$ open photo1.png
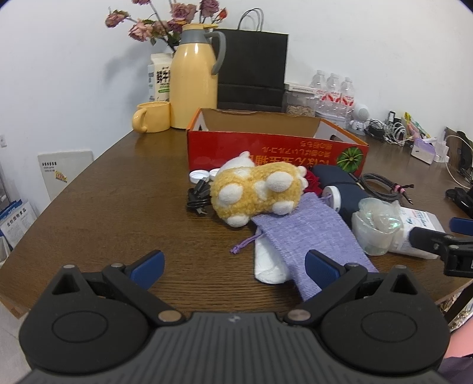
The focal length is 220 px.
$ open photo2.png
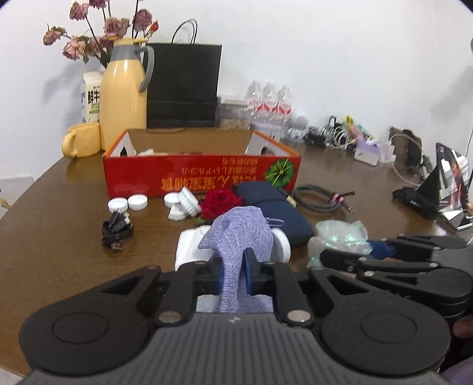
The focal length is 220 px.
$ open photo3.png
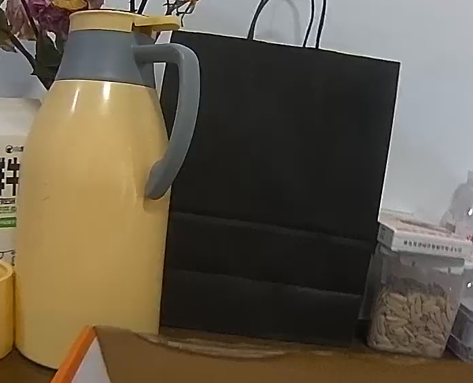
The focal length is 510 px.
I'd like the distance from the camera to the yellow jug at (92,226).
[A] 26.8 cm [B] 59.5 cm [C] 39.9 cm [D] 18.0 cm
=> C
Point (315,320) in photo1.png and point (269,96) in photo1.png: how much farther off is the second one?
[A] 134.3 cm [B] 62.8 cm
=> B
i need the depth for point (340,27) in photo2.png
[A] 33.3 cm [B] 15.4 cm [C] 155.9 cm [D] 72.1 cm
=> D
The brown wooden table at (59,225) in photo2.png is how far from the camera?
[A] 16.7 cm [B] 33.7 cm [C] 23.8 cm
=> C
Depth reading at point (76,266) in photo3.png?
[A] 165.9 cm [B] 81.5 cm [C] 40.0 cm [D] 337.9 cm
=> C
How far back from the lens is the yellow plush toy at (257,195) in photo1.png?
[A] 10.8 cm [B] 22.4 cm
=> B
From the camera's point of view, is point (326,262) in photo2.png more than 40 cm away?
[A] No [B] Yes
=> A
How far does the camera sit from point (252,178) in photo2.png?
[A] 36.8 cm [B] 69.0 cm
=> A
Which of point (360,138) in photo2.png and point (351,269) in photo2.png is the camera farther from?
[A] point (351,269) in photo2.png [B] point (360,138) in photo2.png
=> B
